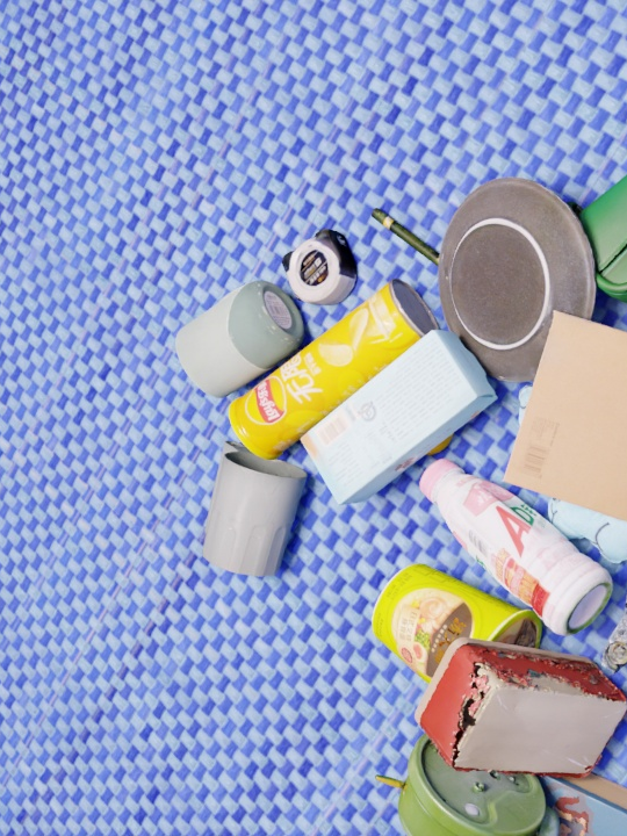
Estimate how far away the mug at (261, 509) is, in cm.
106.2
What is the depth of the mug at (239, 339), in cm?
106.5
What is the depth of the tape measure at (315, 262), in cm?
104.5
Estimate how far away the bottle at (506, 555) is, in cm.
93.0
